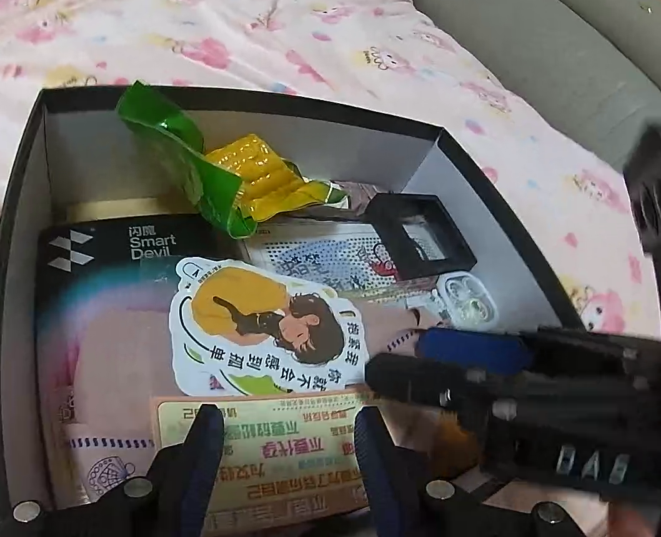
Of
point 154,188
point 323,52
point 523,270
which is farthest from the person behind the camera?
point 323,52

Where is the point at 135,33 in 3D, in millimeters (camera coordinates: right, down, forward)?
(-211, -284, 344)

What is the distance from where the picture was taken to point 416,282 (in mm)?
247

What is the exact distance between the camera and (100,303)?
14.6cm

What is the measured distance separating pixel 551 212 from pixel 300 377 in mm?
344

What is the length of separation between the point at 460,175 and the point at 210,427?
256mm

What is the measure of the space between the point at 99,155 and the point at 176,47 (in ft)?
0.851

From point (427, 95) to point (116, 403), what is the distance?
468mm

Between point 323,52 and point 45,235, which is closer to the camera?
point 45,235

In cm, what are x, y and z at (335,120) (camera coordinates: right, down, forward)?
(0.5, -9.3, 22.9)

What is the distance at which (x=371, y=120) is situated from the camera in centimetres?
24.2

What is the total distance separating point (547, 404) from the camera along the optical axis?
0.340ft

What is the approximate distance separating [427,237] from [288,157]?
4.34 inches

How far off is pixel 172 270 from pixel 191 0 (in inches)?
20.34

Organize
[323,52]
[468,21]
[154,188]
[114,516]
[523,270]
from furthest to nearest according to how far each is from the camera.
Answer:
[468,21] → [323,52] → [523,270] → [154,188] → [114,516]

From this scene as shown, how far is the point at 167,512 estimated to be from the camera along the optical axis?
64 mm

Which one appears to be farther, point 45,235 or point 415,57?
point 415,57

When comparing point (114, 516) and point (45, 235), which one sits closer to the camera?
point (114, 516)

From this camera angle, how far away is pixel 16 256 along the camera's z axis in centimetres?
10.9

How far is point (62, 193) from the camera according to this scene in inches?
6.98

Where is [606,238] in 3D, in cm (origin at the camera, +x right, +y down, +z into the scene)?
(31.3, -4.6, 35.3)

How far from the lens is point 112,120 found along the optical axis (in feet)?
0.533

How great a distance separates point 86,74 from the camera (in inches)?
10.71
